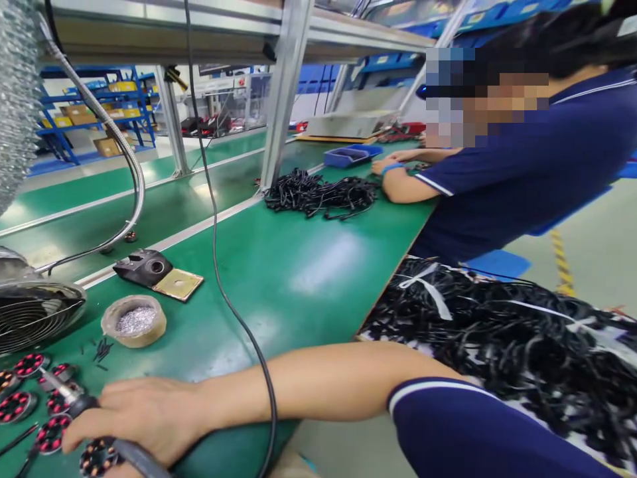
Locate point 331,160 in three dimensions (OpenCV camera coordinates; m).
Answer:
(0.044, -0.441, 1.068)

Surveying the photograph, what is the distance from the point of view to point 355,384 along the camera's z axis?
25.1 cm

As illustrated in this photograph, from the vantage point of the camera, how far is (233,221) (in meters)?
0.559

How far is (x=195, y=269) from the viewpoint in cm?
37.8

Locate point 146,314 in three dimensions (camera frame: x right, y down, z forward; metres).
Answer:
(-0.253, 0.166, 0.262)

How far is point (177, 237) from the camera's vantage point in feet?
1.451

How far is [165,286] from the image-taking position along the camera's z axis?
0.313m

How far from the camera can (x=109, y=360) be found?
0.197m

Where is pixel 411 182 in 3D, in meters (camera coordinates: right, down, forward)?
(0.217, -0.200, 0.776)

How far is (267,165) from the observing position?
0.663 metres

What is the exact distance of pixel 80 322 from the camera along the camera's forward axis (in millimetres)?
208

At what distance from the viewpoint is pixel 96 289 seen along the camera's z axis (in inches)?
10.38

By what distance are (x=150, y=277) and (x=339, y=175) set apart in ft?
3.341

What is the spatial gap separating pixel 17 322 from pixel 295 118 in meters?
2.445

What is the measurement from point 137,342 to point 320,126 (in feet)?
5.761
